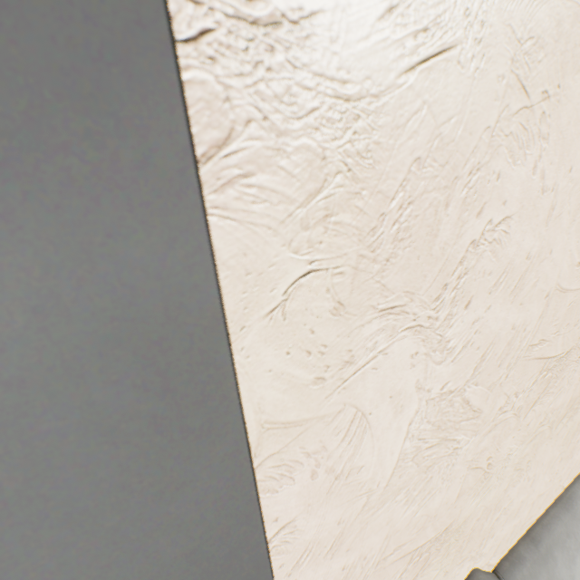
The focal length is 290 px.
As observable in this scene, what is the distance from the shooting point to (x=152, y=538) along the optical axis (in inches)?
14.1

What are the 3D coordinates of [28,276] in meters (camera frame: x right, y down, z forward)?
(-0.20, -0.01, 0.23)

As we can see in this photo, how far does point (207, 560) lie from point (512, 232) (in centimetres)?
79

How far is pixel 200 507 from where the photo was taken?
380 millimetres

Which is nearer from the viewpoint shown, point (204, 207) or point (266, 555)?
point (204, 207)

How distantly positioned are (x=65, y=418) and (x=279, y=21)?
0.43 meters

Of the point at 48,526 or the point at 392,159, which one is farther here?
the point at 392,159

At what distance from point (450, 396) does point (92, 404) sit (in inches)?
28.1

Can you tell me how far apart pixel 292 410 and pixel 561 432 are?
60.6 inches

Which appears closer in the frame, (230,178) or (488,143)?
(230,178)

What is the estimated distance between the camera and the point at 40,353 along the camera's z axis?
0.24m

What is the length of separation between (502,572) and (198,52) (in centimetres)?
170

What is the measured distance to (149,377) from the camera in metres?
0.29

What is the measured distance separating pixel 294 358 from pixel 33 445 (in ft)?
0.94

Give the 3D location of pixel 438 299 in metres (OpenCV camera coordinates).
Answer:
(0.28, 0.02, 0.54)

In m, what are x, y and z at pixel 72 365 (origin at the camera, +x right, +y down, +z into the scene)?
(-0.19, 0.07, 0.26)

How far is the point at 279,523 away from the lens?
0.52 m

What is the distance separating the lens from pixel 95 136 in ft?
0.72

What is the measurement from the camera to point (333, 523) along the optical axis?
1.99 feet

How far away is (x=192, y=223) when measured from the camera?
271mm

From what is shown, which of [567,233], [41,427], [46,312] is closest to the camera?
[46,312]

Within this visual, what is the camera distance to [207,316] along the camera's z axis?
30 cm

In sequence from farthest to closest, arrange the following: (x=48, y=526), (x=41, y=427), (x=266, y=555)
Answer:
1. (x=266, y=555)
2. (x=48, y=526)
3. (x=41, y=427)
